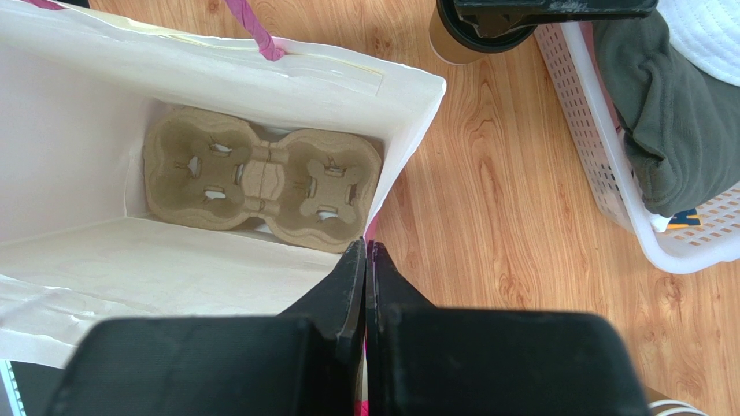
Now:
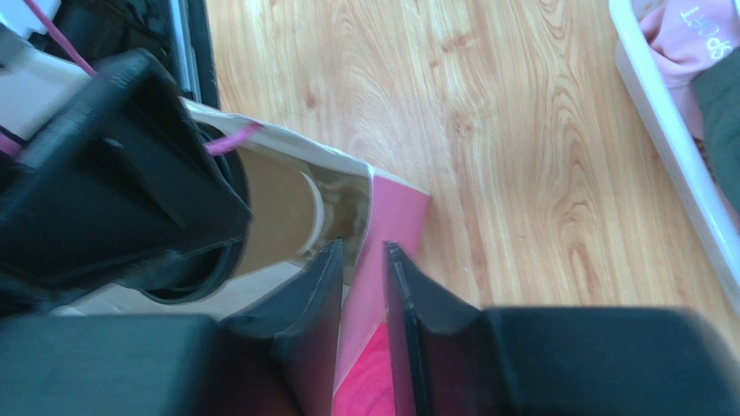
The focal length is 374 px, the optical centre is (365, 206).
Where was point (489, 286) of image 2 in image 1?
[409, 202]
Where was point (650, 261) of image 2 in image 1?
[541, 170]
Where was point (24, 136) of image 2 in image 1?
moved
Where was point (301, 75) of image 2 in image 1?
out of view
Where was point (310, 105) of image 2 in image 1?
[211, 9]
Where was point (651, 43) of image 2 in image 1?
out of view
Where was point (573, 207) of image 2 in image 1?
[481, 124]
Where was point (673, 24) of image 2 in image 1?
out of view
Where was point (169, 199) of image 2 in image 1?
moved
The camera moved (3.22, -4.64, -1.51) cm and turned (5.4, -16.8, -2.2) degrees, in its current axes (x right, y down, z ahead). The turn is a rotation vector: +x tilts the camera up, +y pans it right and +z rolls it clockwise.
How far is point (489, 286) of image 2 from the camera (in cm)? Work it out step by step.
In image 1: (409, 202)
Lens distortion: small
Without the rotation = (409, 202) rotated by (-5.4, 16.8, 2.2) degrees = (528, 243)
Parallax in y = 243 − 286 = -43 px
Pixels from centre = 243 − 206 = 37 px
Depth = (focal length × move down − pixels from centre × move ahead) / parallax = (374 × (-4.64) − 37 × (-1.51)) / (-43) = (-1735.36 − (-55.87)) / (-43) = -1679.49 / (-43) = 39.1 cm
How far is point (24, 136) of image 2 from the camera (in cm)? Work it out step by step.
In image 1: it moved, so can't triangulate
Depth by eye ≈ 8.3 cm
